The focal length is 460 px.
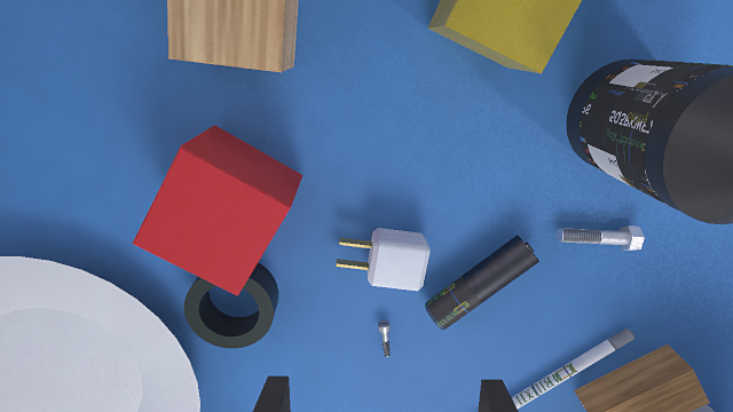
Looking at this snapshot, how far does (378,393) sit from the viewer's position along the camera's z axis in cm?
29.3

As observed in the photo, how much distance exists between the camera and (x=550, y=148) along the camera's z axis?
24.2 cm

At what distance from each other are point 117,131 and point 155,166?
2.4 centimetres

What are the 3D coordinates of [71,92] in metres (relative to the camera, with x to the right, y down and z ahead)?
(-0.144, -0.056, 0.226)

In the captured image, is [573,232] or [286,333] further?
[286,333]

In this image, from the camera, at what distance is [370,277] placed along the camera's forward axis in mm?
243

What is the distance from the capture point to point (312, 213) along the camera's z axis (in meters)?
0.25

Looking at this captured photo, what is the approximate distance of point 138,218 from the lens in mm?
249

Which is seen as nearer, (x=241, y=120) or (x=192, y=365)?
(x=241, y=120)

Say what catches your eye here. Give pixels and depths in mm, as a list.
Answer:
- charger (392, 259): 238 mm
- bottle (661, 132): 165 mm
- pen (573, 367): 282 mm
- bolt (385, 330): 268 mm
- cube (218, 208): 195 mm
- battery (481, 282): 249 mm

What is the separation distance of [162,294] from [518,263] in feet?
0.65

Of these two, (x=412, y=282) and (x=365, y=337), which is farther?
(x=365, y=337)

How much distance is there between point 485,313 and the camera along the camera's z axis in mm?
275

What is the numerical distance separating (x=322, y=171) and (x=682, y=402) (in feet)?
0.82

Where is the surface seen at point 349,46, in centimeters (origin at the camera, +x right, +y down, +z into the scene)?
(-0.8, -7.7, 22.3)

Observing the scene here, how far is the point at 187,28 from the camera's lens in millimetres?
176

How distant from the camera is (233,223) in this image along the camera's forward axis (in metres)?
0.20

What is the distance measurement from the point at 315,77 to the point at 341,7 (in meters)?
0.03
